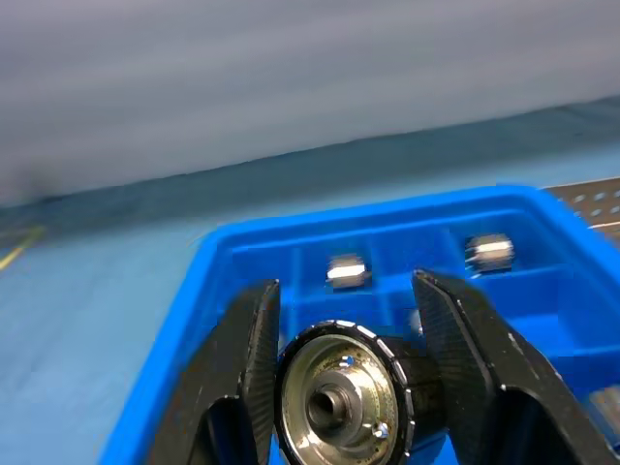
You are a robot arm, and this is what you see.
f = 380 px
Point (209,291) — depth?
Approximately 8.8 inches
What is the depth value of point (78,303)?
Approximately 14.3 inches
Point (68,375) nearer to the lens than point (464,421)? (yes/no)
No
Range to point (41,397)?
Approximately 10.7 inches
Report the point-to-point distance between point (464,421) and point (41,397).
Approximately 12.3 inches
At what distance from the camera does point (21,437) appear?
Approximately 9.8 inches
